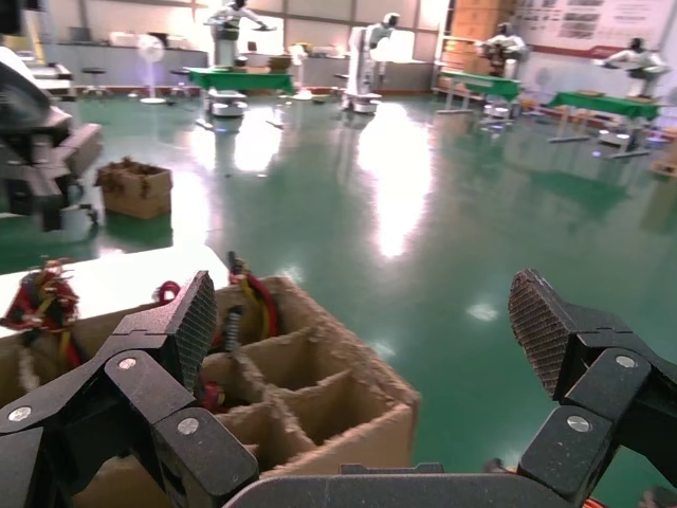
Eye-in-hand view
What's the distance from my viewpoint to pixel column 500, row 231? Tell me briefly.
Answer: About 3.62 m.
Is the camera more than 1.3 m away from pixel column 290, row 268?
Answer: yes
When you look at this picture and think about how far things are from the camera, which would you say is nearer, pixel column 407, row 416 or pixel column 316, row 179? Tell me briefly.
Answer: That would be pixel column 407, row 416.
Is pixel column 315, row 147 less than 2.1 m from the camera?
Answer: no
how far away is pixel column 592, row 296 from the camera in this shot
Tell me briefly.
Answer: About 2.85 m from the camera.
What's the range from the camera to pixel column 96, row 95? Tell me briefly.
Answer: Depth: 6.24 m.
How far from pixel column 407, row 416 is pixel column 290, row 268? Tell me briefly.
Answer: Around 2.34 m, point to point.
